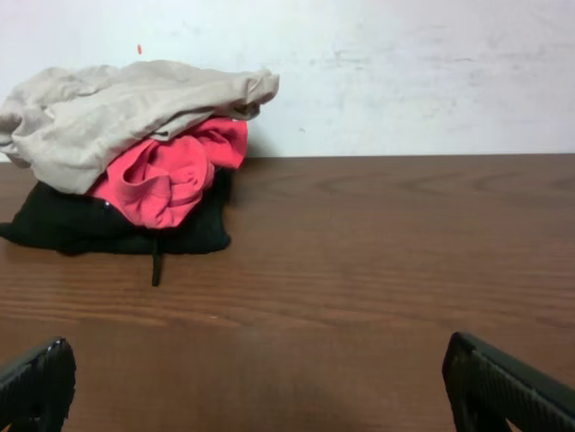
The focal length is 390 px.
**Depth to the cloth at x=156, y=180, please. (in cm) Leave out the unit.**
34.6

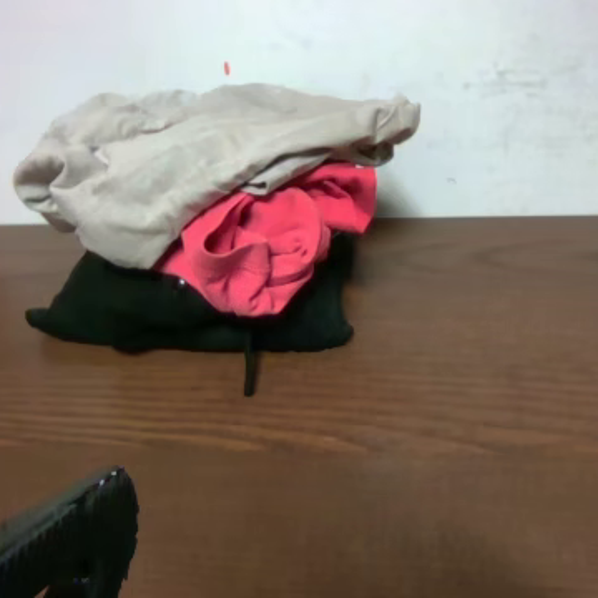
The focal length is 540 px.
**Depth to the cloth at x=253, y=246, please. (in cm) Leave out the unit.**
34.6

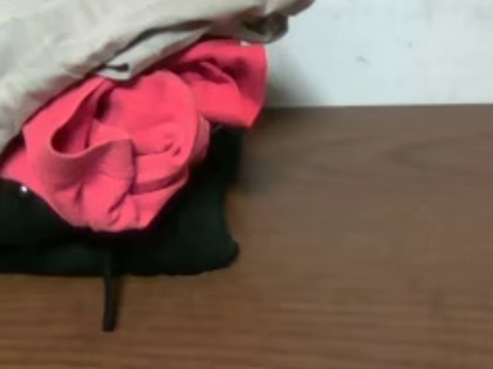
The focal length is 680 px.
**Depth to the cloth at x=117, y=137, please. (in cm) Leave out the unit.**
34.6

